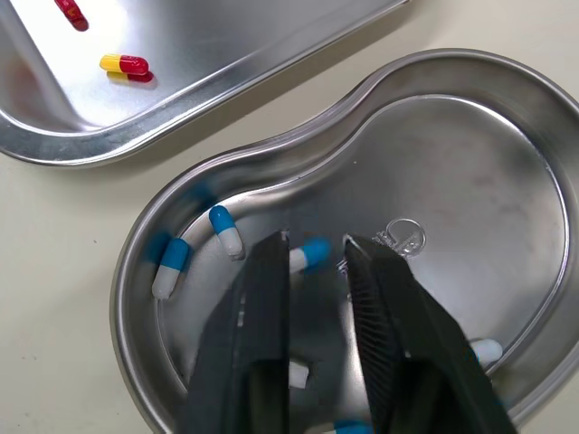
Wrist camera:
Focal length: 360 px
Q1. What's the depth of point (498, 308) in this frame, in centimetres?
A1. 13.2

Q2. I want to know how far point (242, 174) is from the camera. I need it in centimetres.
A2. 12.6

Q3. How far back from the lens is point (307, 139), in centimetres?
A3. 12.2

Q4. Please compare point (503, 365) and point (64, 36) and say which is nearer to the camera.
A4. point (503, 365)

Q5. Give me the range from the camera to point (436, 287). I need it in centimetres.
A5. 13.3

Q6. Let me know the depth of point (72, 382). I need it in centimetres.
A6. 12.0

